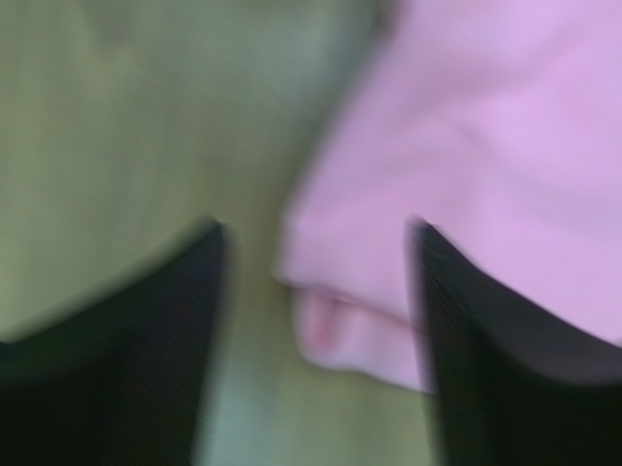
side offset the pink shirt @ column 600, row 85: 9.1 cm right
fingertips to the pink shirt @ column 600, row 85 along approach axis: 6.9 cm
